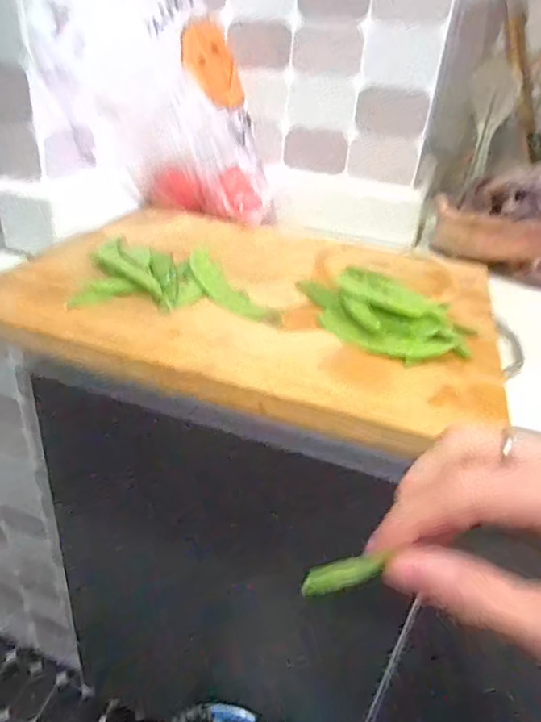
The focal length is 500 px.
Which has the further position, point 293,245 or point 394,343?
point 293,245

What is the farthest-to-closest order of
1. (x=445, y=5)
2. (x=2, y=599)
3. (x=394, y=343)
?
(x=2, y=599), (x=445, y=5), (x=394, y=343)

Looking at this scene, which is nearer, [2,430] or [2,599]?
[2,430]

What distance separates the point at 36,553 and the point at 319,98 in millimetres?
720

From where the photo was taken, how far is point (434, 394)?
0.291m

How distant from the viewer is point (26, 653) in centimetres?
87.5

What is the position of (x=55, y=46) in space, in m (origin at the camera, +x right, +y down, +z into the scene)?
(-0.173, -0.253, 0.378)

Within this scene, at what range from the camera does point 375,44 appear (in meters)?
0.471

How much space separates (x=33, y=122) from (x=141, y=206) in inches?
5.91

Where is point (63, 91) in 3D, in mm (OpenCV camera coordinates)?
(-174, -227, 400)

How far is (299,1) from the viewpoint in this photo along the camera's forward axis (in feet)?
1.547

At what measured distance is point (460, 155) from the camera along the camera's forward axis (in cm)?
69.8

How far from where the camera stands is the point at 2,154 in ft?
1.363

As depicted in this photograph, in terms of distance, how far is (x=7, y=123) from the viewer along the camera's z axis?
40.0cm

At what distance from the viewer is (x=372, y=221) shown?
21.65 inches

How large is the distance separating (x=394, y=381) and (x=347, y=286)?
9.4cm

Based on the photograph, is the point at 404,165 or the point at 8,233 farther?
the point at 404,165

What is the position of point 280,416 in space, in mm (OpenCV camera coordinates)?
(6, 30, 279)

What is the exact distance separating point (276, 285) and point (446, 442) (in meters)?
0.217

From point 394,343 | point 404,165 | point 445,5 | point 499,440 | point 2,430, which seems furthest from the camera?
point 2,430

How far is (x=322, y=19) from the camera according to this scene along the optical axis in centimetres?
47.5

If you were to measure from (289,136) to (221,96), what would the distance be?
0.293ft

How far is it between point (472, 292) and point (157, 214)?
31.8cm
